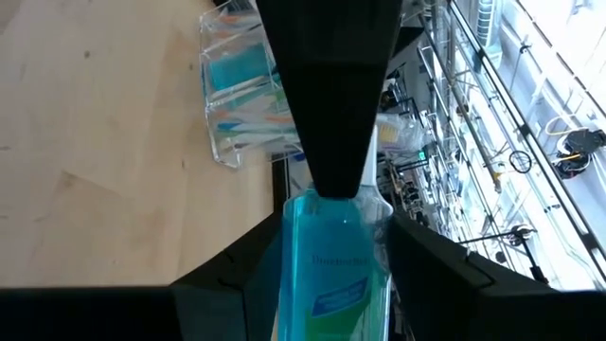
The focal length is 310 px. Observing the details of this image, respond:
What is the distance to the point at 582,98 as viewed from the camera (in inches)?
125.01

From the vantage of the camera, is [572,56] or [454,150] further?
[454,150]

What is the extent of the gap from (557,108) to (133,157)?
4.445 m

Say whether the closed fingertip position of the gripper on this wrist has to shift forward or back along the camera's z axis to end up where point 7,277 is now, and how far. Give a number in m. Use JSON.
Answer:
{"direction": "forward", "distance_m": 0.022}

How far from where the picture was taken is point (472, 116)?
4396 millimetres

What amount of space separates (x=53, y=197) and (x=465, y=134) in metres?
5.005

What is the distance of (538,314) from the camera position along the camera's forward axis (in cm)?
4.5

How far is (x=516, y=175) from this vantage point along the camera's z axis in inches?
151.69

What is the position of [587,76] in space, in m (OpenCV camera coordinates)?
(2.885, -0.983, 3.108)

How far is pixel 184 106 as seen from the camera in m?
0.283

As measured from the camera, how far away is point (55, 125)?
0.167m

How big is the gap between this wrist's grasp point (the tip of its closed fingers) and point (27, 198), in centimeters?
14.8

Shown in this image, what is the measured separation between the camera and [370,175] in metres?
0.097

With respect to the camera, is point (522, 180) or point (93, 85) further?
point (522, 180)

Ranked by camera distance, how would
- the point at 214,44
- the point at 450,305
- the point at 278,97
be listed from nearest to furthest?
the point at 450,305 < the point at 278,97 < the point at 214,44

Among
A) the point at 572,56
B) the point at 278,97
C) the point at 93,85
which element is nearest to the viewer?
the point at 93,85

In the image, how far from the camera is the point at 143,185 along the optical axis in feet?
0.702

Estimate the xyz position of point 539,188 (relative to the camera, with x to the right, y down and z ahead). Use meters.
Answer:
(2.776, 0.194, 3.601)

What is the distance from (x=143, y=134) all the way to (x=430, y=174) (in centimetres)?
498.2

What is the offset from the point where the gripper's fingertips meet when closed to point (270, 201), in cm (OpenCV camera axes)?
(-5.6, 1.9, 29.7)

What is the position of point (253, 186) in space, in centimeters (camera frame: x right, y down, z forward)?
(-6.2, 1.6, 37.0)

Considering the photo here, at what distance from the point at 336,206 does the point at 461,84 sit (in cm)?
514.7

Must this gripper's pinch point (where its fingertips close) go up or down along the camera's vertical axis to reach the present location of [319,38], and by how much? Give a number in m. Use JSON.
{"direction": "up", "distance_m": 0.049}

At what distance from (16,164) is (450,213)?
5000mm

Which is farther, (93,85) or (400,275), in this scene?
(93,85)

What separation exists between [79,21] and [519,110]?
467.6 centimetres

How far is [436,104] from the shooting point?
4.736 metres
